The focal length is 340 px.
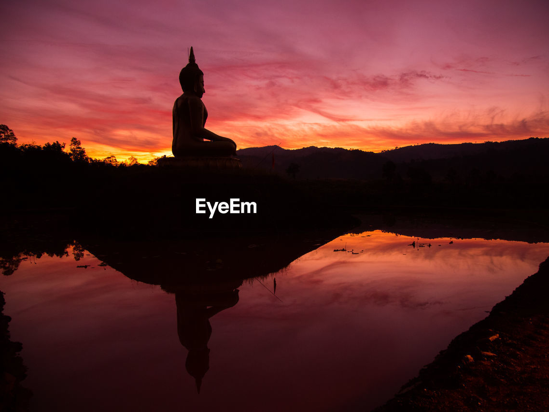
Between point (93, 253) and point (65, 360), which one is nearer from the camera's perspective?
point (65, 360)

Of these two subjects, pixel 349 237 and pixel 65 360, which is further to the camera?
pixel 349 237

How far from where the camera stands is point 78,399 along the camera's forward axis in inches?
132

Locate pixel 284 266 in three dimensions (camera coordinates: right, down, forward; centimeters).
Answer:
(25, 148, 843)

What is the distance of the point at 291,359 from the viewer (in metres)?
4.05

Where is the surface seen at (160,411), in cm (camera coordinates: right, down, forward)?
(-105, 188, 316)

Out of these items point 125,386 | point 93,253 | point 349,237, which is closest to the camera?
point 125,386

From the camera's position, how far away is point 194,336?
464 cm

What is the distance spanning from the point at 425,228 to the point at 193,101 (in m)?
11.6

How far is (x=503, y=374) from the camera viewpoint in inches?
136

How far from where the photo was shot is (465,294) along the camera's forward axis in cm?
635

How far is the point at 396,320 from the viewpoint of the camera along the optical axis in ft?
16.9

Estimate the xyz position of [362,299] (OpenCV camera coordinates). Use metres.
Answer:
(1.55, 1.65, 6.09)

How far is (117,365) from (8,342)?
1749 millimetres

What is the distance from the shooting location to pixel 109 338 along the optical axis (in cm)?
457

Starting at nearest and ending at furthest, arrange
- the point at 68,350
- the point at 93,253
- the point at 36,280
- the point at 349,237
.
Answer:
the point at 68,350
the point at 36,280
the point at 93,253
the point at 349,237

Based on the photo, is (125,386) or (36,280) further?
(36,280)

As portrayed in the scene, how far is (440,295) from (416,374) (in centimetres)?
298

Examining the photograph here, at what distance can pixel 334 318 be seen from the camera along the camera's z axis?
5.25 meters

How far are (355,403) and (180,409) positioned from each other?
1.64 meters

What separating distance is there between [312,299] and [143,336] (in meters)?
2.83

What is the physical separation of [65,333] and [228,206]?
8957 mm

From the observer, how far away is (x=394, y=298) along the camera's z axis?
20.1 ft
